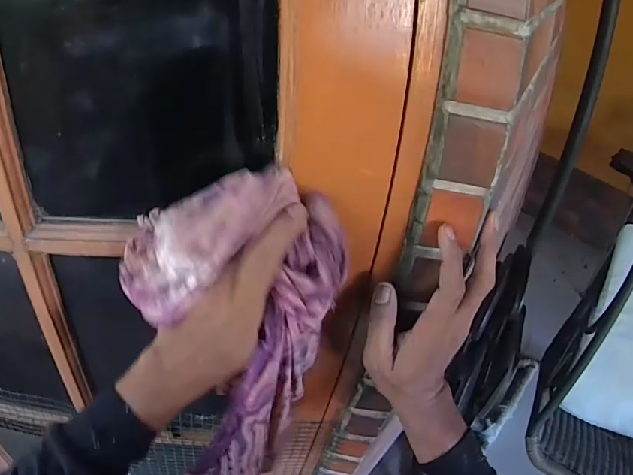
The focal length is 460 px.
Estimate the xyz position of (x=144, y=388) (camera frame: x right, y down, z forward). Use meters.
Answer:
(-0.124, 0.119, 0.326)

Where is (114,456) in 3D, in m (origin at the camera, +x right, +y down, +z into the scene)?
(-0.147, 0.183, 0.319)

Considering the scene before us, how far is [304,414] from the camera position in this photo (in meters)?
0.524

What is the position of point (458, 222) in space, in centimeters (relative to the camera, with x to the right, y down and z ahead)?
(11.0, -0.9, 34.3)

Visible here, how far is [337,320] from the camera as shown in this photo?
0.415 m

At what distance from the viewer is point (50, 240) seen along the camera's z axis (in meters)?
0.329

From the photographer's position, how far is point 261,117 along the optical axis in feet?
1.007

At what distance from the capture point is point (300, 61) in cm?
27.4

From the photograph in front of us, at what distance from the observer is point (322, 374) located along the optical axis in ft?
1.553

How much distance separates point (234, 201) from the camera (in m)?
0.302

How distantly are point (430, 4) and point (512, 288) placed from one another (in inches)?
30.75

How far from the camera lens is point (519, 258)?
926mm

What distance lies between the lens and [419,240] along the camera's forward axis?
0.360m
